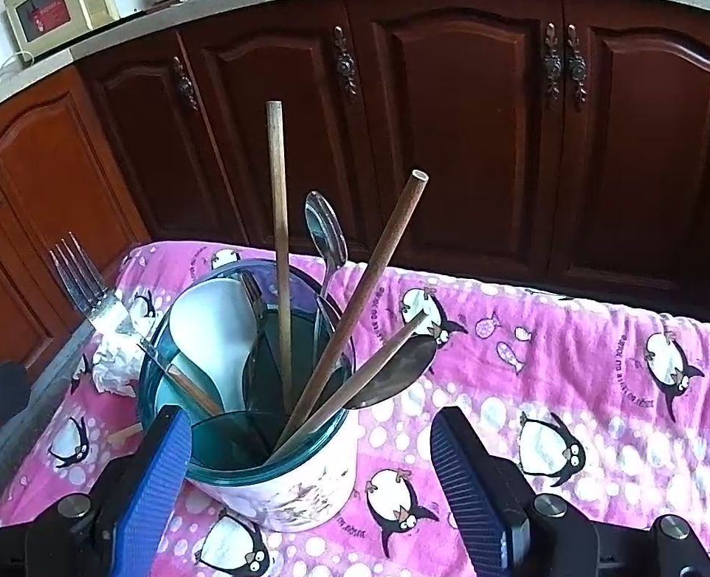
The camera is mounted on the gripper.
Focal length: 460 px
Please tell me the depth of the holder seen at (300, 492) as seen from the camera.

The camera is separated from the holder seen at (300, 492) by 8.6 inches.

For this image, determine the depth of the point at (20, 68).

The camera sees the point at (20, 68) at a depth of 45.7 inches.

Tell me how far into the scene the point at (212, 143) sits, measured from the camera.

From the lens, the point at (212, 143) is about 41.8 inches away.

